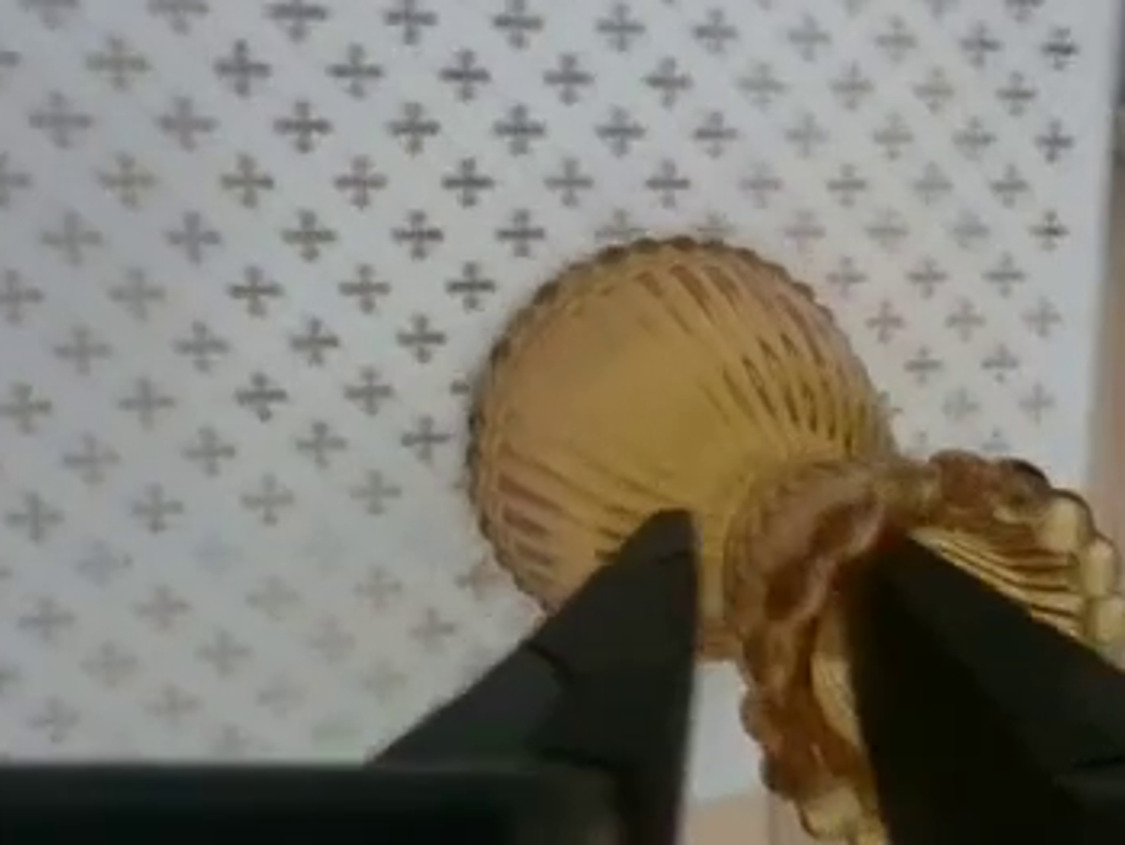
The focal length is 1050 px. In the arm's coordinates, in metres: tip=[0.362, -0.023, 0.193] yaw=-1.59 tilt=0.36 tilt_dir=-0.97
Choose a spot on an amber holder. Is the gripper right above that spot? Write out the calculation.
Amber holder: pixel (676, 393)
Going straight down, the gripper lands at: (774, 555)
Offset right in the image ≈ -0.001 m
Offset up in the image ≈ 0.012 m
Image right, in the arm's axes = (cos(yaw), sin(yaw)) = (cos(-1.59), sin(-1.59)) = (-0.019, -1.000)
Image up, in the arm's axes = (-sin(yaw), cos(yaw)) = (1.000, -0.019)
Move = offset right × image right + offset up × image up = -0.001 × (-0.019, -1.000) + 0.012 × (1.000, -0.019) = (0.012, 0.001) m
New position = tip + move = (0.362, -0.023) + (0.012, 0.001) = (0.374, -0.022) m
Distance to move = √(0.012² + 0.001²) = 0.012 m
Lined up (within 0.02 m)? 0.012 < 0.02, so yes
